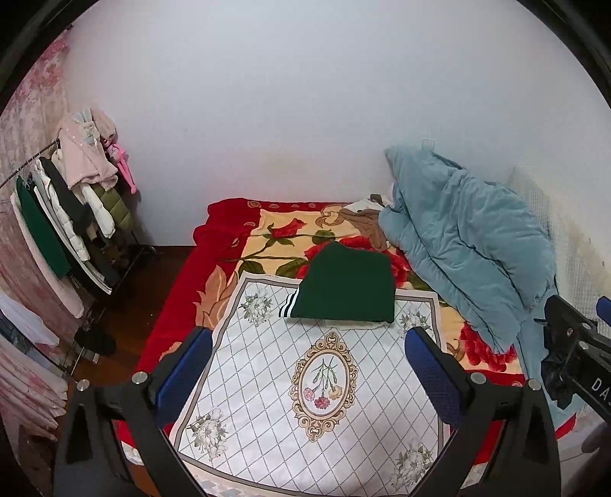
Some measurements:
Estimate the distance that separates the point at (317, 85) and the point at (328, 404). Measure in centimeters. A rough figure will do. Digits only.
122
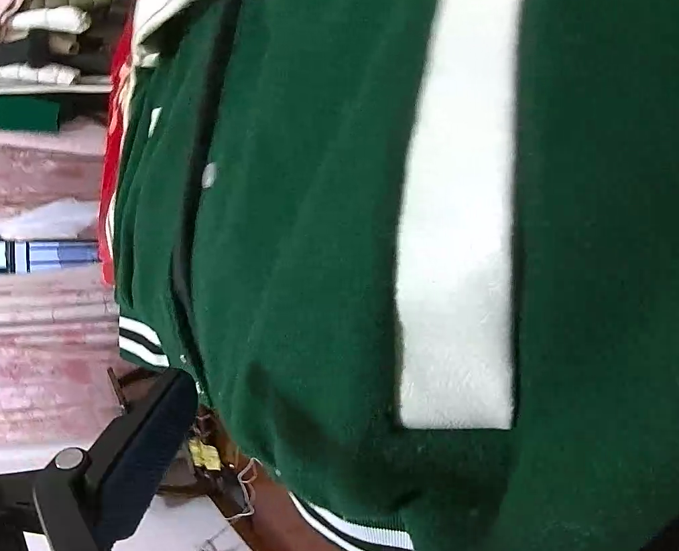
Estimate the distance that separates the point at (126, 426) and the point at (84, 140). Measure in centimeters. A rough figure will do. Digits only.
190
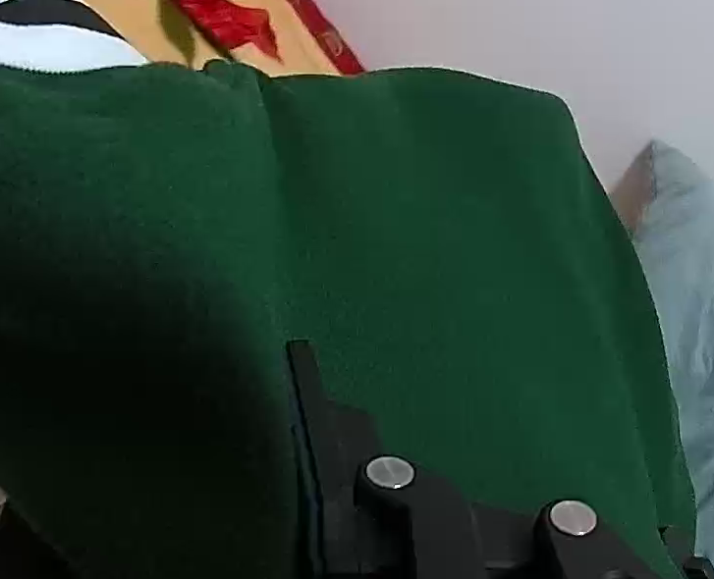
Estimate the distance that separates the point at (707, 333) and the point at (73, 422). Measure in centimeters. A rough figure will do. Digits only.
72
